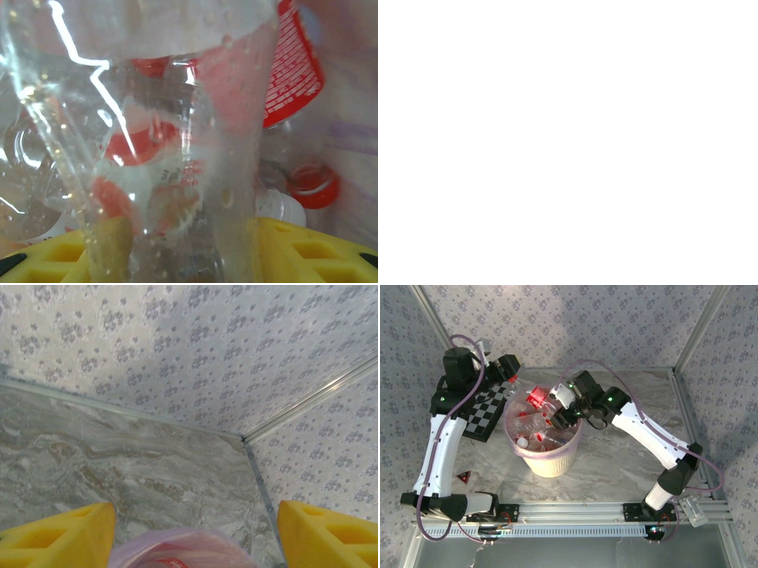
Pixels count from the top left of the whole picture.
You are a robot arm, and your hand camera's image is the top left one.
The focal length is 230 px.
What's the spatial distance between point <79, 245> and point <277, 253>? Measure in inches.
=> 2.4 inches
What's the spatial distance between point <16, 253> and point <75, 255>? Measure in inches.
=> 0.6 inches
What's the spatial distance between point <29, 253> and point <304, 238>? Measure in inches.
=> 3.2 inches
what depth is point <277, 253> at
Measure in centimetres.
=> 6.8 centimetres
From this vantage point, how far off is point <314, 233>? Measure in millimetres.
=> 74 millimetres
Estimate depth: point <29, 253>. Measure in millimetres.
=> 65 millimetres
